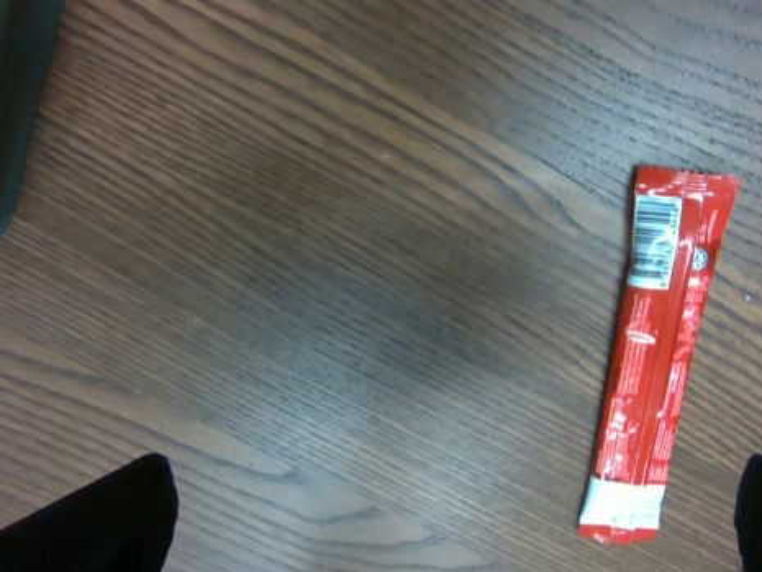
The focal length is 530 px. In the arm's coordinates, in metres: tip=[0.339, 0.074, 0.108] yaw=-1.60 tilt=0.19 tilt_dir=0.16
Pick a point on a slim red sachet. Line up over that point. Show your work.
Slim red sachet: pixel (684, 199)
Where the gripper would land: (457, 302)
Error right in the image ≈ 0.080 m
Error up in the image ≈ 0.041 m
Image right, in the arm's axes = (cos(yaw), sin(yaw)) = (cos(-1.60), sin(-1.60)) = (-0.029, -1.000)
Image up, in the arm's axes = (-sin(yaw), cos(yaw)) = (1.000, -0.029)
Move = error right × image right + error up × image up = 0.080 × (-0.029, -1.000) + 0.041 × (1.000, -0.029) = (0.039, -0.081) m
Goal = tip + move = (0.339, 0.074) + (0.039, -0.081) = (0.378, -0.007) m
Length of the move = √(0.039² + (-0.081)²) = 0.090 m
Lined up already (within 0.02 m)? 0.090 ≥ 0.02, so no
